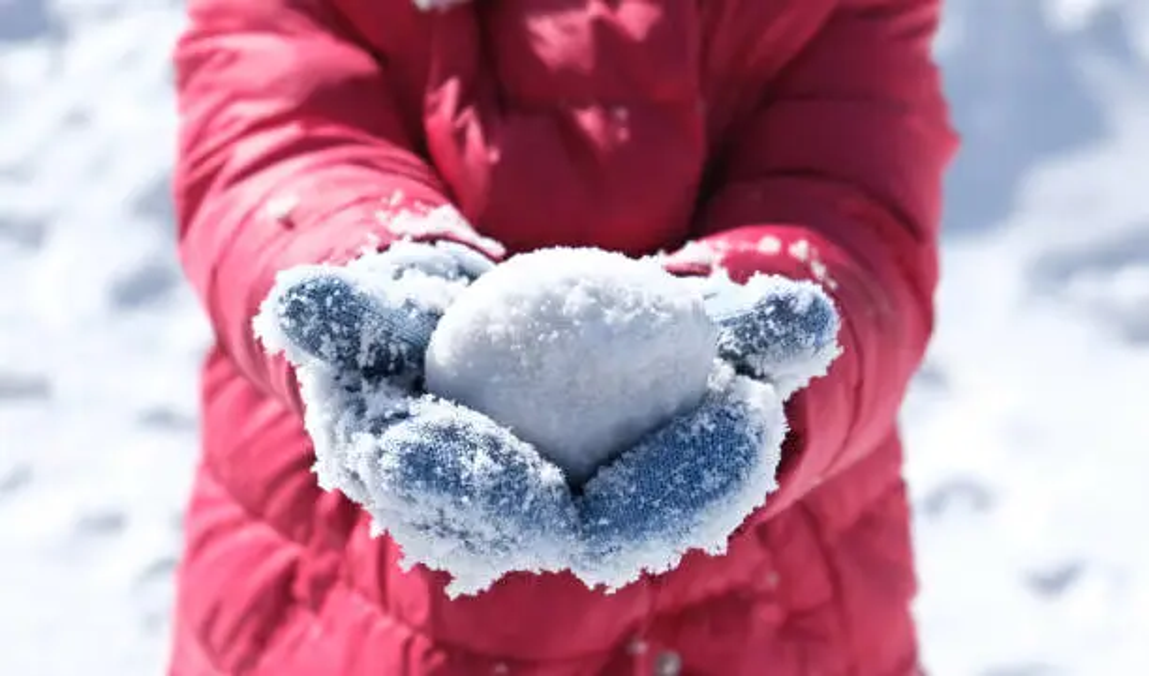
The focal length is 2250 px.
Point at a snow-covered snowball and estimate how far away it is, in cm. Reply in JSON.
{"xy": [577, 353], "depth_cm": 77.0}
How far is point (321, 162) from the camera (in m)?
0.97
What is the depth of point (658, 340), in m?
0.77
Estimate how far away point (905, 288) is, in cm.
100.2
